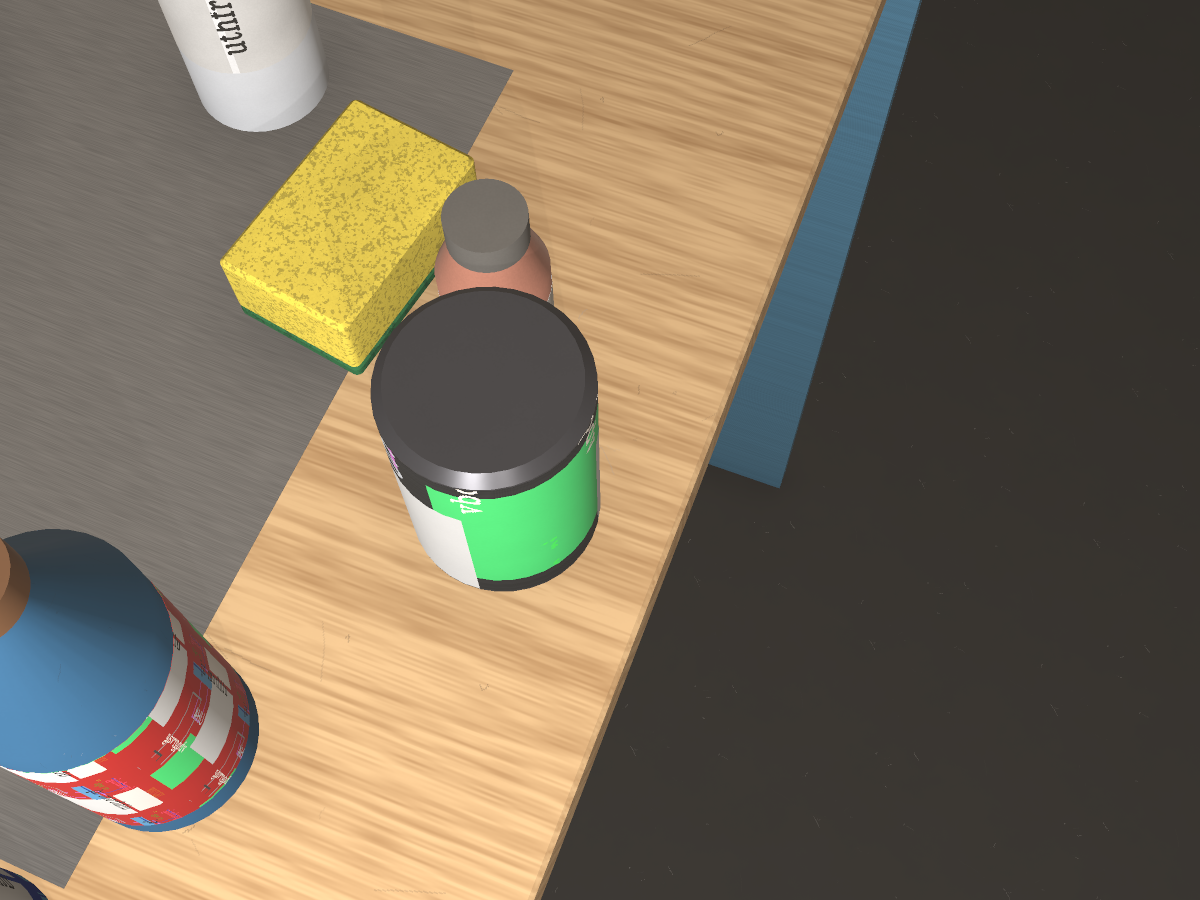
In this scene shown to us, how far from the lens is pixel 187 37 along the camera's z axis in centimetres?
57.1

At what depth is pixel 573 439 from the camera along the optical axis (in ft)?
1.447

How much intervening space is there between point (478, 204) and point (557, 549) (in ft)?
0.417

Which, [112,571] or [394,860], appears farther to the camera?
[394,860]

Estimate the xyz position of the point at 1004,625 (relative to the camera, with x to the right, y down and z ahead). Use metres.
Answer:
(0.417, 0.181, 1.428)

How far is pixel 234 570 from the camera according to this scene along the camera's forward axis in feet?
1.764

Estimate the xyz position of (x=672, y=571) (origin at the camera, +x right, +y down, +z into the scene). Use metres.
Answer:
(0.076, 0.127, 1.455)

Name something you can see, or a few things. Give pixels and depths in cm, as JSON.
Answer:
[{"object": "sponge", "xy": [349, 236], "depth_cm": 55.1}]

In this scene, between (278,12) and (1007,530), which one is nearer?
(278,12)

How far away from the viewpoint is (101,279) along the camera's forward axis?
1.940 ft

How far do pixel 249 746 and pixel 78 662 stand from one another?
0.137 metres

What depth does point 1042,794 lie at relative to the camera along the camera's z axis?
1.358 metres

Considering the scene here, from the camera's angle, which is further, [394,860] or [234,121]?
[234,121]

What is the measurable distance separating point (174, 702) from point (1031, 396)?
127.7cm

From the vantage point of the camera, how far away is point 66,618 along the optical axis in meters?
0.370

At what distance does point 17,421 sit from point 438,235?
0.614 ft

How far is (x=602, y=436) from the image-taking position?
56.0cm

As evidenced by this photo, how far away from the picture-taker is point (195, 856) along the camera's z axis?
49.4cm
